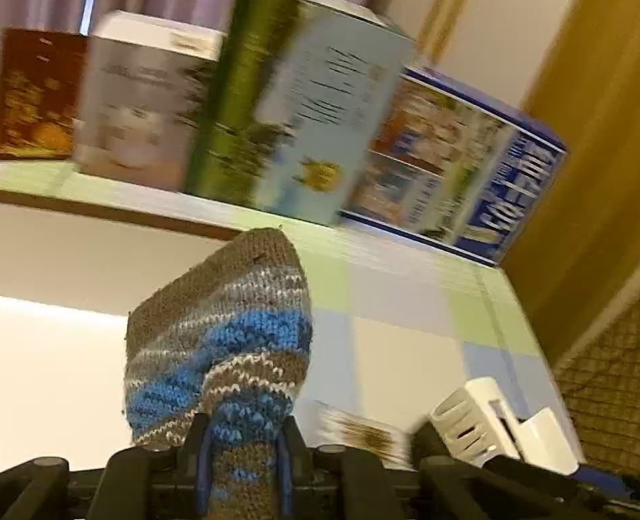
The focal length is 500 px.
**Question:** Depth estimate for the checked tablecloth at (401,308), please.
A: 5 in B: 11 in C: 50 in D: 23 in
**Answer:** D

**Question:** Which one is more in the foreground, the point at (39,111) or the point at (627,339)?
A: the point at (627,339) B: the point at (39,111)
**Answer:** B

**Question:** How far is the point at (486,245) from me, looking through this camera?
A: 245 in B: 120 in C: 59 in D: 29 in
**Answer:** D

